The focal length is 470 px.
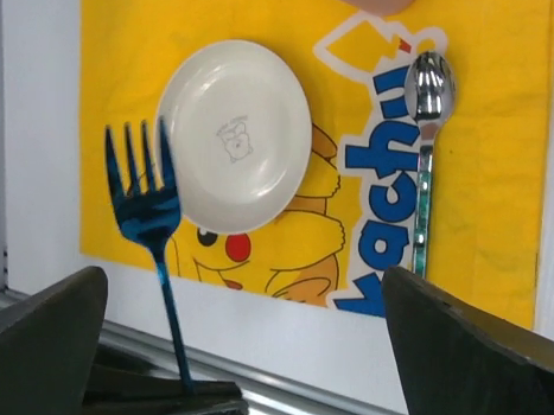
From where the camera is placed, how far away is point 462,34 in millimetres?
387

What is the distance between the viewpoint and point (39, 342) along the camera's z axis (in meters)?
0.098

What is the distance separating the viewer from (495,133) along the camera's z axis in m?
0.381

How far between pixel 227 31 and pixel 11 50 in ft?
1.362

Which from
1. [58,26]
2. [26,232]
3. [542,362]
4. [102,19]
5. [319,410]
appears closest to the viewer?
[542,362]

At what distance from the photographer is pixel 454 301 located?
115mm

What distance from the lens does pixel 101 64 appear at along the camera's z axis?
0.599 m

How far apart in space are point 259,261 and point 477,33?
0.294 meters

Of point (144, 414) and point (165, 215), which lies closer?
point (144, 414)

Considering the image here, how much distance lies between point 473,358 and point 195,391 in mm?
175

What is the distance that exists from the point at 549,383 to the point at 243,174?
44.0cm

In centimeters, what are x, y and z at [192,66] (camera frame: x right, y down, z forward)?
(-9.2, -15.3, 50.1)

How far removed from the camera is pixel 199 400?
0.230 meters

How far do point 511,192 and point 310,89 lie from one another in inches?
7.95

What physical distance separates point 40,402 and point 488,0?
410 millimetres

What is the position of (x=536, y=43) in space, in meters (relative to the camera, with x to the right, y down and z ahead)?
(0.198, -0.126, 0.362)

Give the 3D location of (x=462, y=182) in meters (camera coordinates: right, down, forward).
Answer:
(0.155, -0.021, 0.396)

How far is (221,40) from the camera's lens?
1.649ft

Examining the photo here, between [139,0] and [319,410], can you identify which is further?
[139,0]

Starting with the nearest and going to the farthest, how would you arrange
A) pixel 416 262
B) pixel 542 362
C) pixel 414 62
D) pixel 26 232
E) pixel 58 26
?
pixel 542 362 < pixel 414 62 < pixel 416 262 < pixel 58 26 < pixel 26 232

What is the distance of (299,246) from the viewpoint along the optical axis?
0.476 metres

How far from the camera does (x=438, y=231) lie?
1.340 ft

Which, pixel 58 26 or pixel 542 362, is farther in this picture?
pixel 58 26
